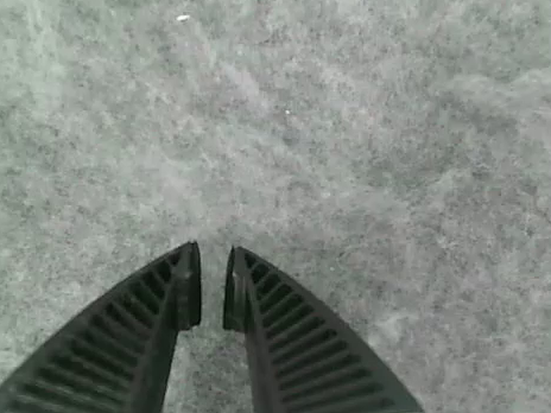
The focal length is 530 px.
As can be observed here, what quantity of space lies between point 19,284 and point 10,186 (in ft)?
0.078

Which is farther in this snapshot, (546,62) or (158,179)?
(546,62)

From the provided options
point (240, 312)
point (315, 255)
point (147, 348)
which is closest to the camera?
point (147, 348)

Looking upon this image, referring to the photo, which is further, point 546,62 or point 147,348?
point 546,62

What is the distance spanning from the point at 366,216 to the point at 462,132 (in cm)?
3.7

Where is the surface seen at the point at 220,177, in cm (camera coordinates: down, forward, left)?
(-0.8, 13.8, 1.4)

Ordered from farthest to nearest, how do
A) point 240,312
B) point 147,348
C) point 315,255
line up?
point 315,255
point 240,312
point 147,348

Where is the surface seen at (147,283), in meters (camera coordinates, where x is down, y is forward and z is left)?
(0.016, 0.114, 0.027)

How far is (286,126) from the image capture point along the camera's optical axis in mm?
142

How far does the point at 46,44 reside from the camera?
0.430 ft

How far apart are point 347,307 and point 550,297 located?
59 mm

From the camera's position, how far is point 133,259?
0.134m

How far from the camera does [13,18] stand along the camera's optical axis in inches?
5.10

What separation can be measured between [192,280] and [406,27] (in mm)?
92

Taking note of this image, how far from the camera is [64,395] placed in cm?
8.2

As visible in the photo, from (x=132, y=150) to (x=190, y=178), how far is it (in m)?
0.016

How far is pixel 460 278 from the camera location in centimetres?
15.0

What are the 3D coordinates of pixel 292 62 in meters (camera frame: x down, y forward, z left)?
(-0.039, 0.143, -0.005)

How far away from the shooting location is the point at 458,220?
0.151 metres

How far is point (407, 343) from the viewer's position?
14.7cm

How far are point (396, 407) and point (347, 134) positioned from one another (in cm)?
7.9

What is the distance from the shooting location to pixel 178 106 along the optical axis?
137mm
